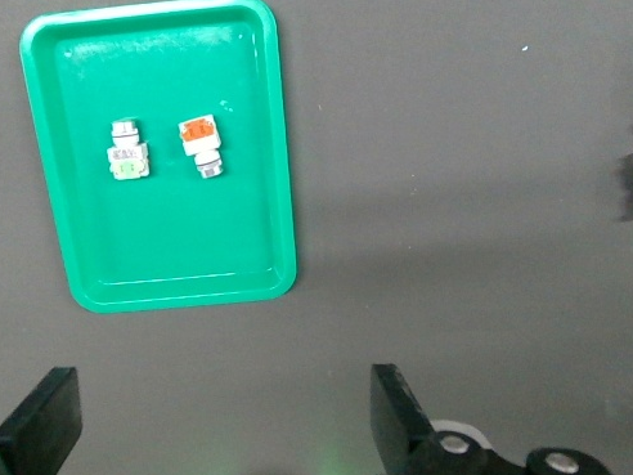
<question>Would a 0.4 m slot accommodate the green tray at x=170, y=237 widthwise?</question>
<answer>yes</answer>
